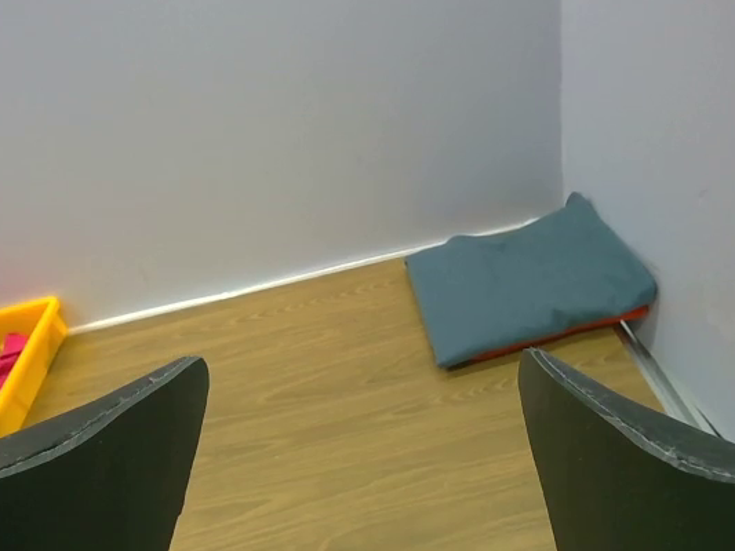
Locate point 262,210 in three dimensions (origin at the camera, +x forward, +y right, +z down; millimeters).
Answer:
(831, -158, -98)

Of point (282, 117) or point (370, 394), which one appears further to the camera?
point (282, 117)

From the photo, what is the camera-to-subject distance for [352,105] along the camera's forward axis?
0.748m

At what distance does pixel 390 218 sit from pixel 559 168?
26.7cm

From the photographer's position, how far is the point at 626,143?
615 mm

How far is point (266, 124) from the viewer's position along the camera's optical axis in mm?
754

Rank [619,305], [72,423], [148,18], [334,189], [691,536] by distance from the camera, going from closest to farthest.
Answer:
[691,536] → [72,423] → [619,305] → [148,18] → [334,189]

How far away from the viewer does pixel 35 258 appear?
2.776ft

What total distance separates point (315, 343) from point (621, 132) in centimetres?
46.4

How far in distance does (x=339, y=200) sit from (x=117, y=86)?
33.1 centimetres

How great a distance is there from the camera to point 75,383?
80.0cm

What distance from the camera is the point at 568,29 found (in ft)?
2.271

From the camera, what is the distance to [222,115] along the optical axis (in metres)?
0.742

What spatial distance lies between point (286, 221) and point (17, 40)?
15.69 inches

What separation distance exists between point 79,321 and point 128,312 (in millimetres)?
88

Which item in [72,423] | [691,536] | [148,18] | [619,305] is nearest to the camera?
[691,536]

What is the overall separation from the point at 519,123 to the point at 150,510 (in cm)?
76.6

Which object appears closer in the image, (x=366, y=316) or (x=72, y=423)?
(x=72, y=423)

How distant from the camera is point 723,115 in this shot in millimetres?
445

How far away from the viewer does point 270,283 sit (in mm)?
891

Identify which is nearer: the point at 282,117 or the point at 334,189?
the point at 282,117

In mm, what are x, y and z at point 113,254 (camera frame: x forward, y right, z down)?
(854, -394, -33)

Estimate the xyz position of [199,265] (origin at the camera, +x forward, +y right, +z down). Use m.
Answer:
(0.878, -0.268, -0.016)
